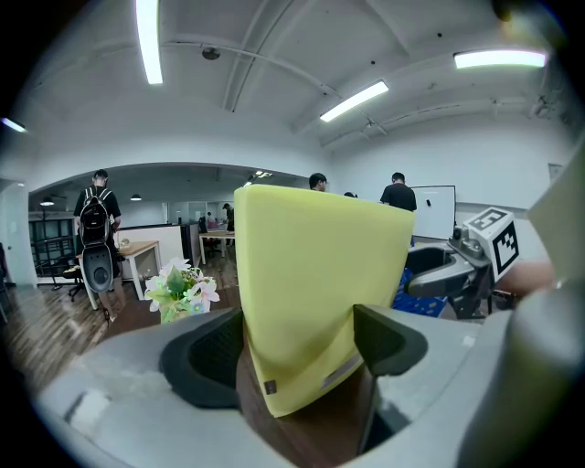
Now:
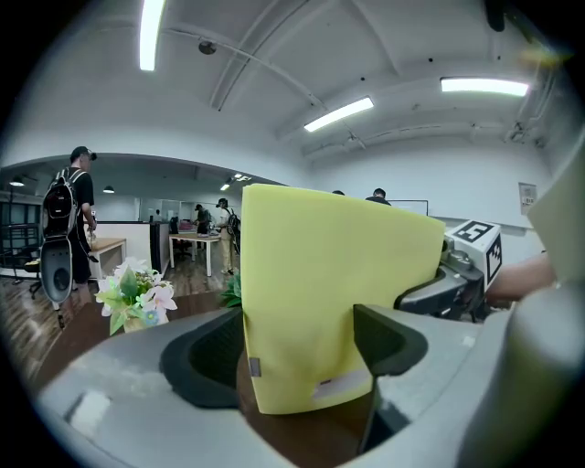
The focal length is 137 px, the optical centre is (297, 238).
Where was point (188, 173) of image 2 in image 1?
[211, 174]
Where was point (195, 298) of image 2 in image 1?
[231, 290]
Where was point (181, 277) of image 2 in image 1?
[213, 272]
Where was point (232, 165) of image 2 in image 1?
[252, 163]
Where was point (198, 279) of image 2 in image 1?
[229, 273]
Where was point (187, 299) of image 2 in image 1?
[224, 292]
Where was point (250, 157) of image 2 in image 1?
[269, 154]
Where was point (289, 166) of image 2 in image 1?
[308, 159]
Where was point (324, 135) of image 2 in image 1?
[341, 124]
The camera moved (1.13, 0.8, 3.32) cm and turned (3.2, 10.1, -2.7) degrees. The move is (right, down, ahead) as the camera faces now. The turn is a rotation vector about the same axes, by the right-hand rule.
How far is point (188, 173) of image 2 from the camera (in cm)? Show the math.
Match in image 1: (211, 174)
Lens distortion: too large to triangulate
Estimated depth ≈ 410.8 cm
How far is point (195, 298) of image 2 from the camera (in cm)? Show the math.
Match in image 1: (231, 290)
Lens distortion: too large to triangulate
Estimated depth ≈ 43.9 cm
